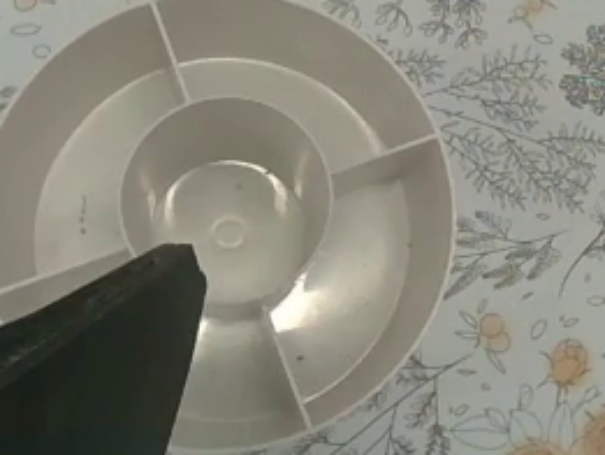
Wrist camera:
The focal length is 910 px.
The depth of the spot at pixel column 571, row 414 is 0.39 m.
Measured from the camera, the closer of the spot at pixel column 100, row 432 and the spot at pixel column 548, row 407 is the spot at pixel column 100, row 432.
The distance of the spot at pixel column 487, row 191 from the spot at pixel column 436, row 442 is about 0.11 m.
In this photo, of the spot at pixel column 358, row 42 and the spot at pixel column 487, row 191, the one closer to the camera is the spot at pixel column 358, row 42.
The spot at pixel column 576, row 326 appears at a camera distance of 0.40 m.
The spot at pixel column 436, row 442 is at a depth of 0.39 m.
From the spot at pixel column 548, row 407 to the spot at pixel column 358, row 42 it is 0.18 m.
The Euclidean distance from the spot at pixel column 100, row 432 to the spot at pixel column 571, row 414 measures 0.31 m.
